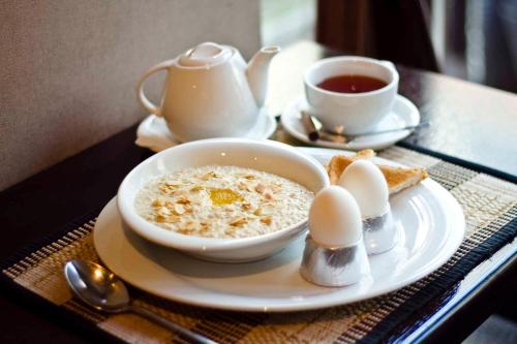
Q1. is the white teapot over 20 centimetres wide
(A) No
(B) Yes
A1. (A)

Q2. Which is at less depth: the white plate near (279, 270) or the white teapot?
(A) the white plate
(B) the white teapot
A2. (A)

Q3. Between the white teapot near (211, 91) and the white plate near (279, 270), what's the distance?
(A) 26.3 centimetres
(B) 10.8 centimetres
(C) 41.2 centimetres
(D) 16.8 centimetres
A3. (A)

Q4. How long is the white plate near (279, 270) in reality?
(A) 49.4 centimetres
(B) 17.9 centimetres
(C) 82.1 centimetres
(D) 29.7 centimetres
A4. (D)

Q5. Longest visible extent of the white bowl?
(A) 19.3 centimetres
(B) 12.4 centimetres
(C) 7.9 centimetres
(D) 30.3 centimetres
A5. (A)

